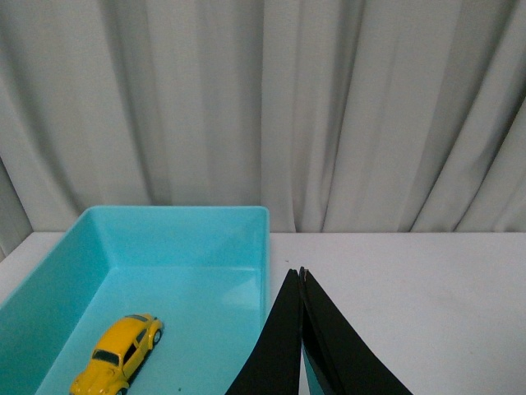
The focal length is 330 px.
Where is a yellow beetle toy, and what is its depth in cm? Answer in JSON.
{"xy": [117, 354], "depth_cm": 31.2}
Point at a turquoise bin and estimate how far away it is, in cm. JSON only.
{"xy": [265, 247], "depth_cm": 37.7}
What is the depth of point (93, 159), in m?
0.469
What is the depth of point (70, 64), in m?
0.399
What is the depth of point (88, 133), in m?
0.446
